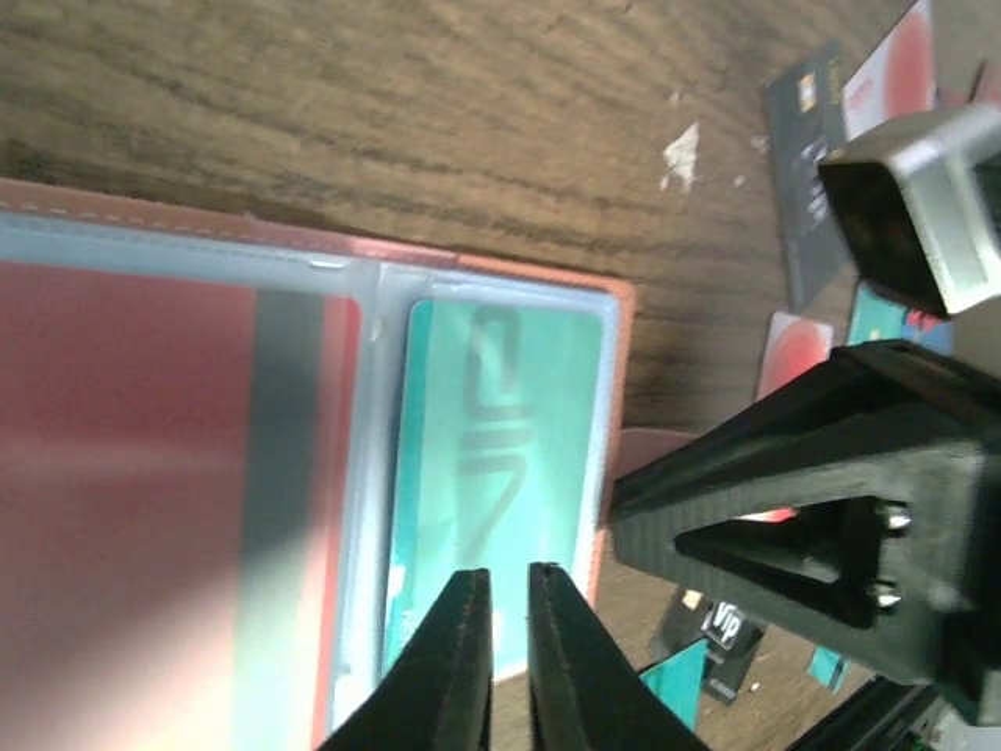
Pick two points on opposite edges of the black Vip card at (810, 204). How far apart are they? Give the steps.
Actual size ~ 8.5 cm
Edges: (802, 61), (816, 296)
Size in the image = sqrt((816 - 802)**2 + (296 - 61)**2) = 235 px
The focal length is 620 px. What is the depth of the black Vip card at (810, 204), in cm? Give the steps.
Distance = focal length * actual size / size in the image = 620 * 8.5 / 235 = 22.4 cm
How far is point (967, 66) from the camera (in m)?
0.305
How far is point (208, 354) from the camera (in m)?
0.099
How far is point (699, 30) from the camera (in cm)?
16.8
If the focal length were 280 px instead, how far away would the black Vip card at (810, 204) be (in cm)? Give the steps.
Distance = focal length * actual size / size in the image = 280 * 8.5 / 235 = 10.1 cm
